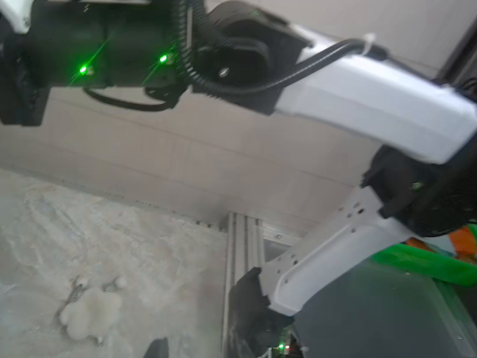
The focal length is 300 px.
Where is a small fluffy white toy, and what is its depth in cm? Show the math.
Location: (88, 315)
Opposite edges: (72, 302), (110, 326)
Size in pixels = sqrt((110 - 72)**2 + (326 - 302)**2) = 45 px
Real size ~ 7.2 cm
Depth = focal length * real size / size in pixels = 300 * 7.2 / 45 = 48.0 cm
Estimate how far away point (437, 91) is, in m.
0.245
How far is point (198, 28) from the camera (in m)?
0.210
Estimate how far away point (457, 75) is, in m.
0.512
